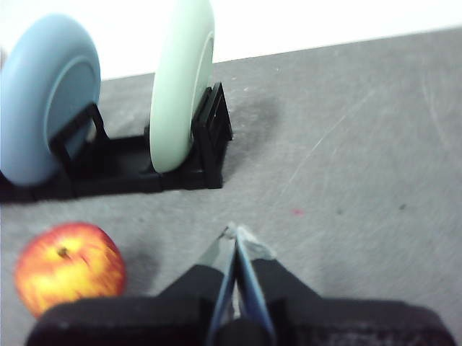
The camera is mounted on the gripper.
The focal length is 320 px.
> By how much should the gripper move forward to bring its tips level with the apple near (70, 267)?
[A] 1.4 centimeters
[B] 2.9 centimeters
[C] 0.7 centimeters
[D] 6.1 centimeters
D
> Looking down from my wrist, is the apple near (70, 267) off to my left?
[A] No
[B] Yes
B
